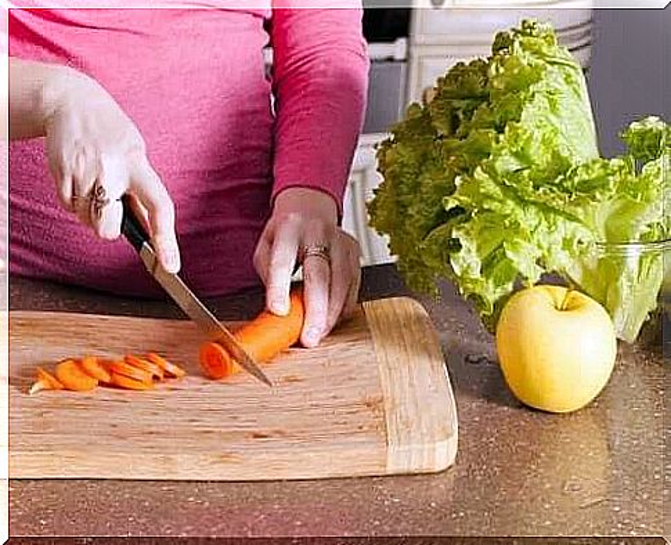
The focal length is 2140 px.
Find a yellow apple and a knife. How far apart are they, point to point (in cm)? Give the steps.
Yellow apple: at (555, 347), depth ≈ 132.9 cm
Knife: at (184, 293), depth ≈ 142.3 cm
Difference across the image ≈ 23.9 cm
Depth difference = 142.3 − 132.9 = 9.4 cm
Straight-line distance = √(difference across the image² + depth difference²) = √(23.9² + 9.4²) = 25.7 cm
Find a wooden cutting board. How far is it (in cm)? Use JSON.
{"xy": [238, 414], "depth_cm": 133.7}
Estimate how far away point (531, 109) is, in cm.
135.0
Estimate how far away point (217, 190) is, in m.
1.617
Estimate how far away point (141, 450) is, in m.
1.288
